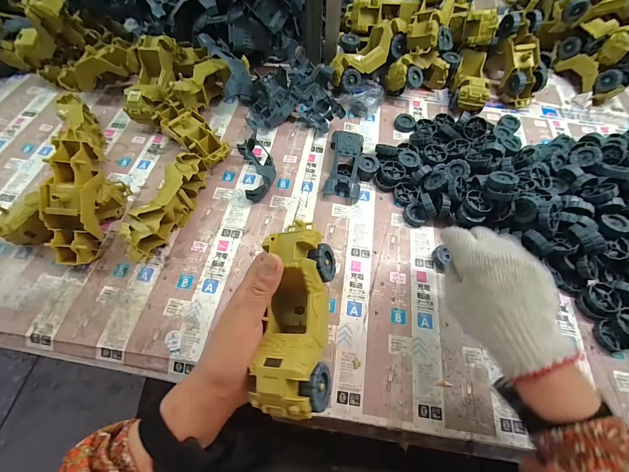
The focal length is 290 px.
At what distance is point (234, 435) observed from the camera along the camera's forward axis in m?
0.289

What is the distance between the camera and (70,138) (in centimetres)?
39.2

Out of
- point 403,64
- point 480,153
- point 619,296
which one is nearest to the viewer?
point 619,296

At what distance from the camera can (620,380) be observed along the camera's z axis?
0.361 m

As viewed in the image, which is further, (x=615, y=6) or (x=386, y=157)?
(x=615, y=6)

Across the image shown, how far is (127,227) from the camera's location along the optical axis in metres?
0.388

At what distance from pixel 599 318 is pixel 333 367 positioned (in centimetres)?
36.0

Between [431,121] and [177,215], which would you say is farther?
[431,121]

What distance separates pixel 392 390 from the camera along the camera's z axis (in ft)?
1.141

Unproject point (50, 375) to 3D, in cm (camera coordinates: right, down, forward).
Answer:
(-92.1, 48.7, 101.3)

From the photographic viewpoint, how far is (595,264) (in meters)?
0.412

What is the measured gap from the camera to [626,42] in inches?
21.70

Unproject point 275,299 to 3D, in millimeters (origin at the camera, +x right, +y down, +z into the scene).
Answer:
(-40, 64, 296)

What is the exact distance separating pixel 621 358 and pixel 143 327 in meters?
0.613

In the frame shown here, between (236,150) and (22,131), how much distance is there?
42.4 cm

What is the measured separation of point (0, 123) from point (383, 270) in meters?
0.775

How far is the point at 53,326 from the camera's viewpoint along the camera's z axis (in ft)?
1.243

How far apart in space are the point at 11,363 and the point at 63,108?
1.049 metres

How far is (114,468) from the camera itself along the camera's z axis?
218 mm

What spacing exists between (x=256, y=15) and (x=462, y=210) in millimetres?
549

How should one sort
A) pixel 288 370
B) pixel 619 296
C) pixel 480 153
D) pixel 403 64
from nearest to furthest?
pixel 288 370, pixel 619 296, pixel 480 153, pixel 403 64

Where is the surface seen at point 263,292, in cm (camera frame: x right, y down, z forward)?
(-4.4, 4.9, 25.1)

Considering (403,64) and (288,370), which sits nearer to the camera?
(288,370)
